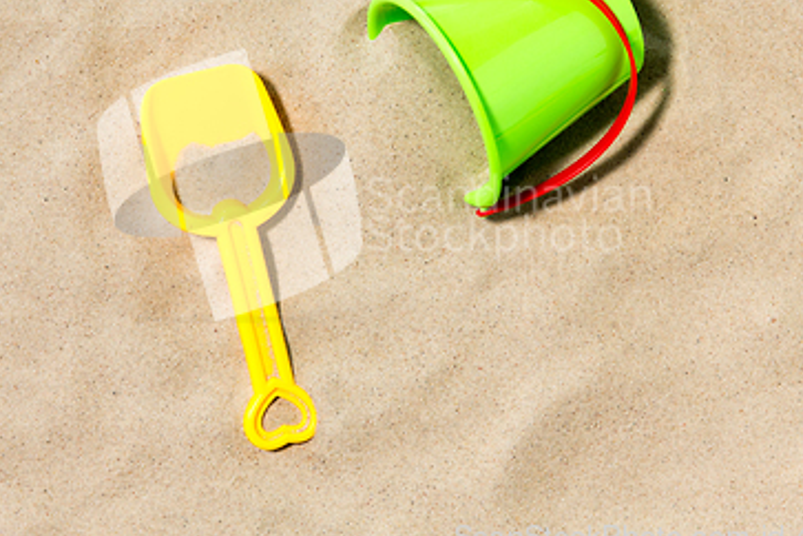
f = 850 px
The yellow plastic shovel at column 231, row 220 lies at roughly 473 mm from the camera.
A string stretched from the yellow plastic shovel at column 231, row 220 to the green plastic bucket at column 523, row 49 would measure 183 mm.
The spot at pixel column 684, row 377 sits 486 mm from the camera.
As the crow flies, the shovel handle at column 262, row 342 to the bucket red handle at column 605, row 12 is 257 mm.
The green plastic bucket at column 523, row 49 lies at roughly 431 mm from the camera.
